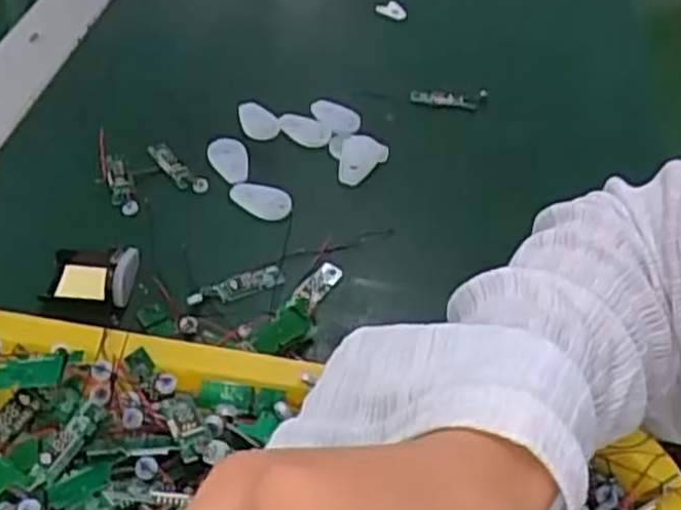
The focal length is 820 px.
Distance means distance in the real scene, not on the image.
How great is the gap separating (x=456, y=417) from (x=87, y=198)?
30.1cm

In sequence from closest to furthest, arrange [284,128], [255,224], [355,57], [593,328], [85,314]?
[593,328]
[85,314]
[255,224]
[284,128]
[355,57]

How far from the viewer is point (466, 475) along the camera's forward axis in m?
0.20

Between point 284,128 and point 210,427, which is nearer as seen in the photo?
point 210,427

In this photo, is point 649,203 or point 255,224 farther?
point 255,224

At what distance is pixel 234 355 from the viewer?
34.4 cm

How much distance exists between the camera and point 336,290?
41.6 cm

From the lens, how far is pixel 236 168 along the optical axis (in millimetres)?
476

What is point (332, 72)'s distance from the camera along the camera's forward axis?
75.5 centimetres

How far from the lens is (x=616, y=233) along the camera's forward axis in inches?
12.88

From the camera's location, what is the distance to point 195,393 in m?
0.33

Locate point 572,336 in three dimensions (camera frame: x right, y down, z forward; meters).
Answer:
(0.076, 0.027, 0.270)

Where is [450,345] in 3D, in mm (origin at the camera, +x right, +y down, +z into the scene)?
(35, 29, 264)

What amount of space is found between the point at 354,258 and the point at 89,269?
5.35 inches

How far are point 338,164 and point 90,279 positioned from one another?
16.0 cm

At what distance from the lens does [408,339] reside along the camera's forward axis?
11.12 inches

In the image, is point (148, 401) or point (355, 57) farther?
point (355, 57)

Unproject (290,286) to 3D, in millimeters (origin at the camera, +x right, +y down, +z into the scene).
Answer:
(-26, 16, 418)

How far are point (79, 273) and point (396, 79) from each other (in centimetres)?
45.7

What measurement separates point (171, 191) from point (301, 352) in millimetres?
136

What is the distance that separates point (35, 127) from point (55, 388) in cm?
20.6

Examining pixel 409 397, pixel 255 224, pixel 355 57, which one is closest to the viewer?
pixel 409 397

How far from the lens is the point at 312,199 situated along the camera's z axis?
0.46 m
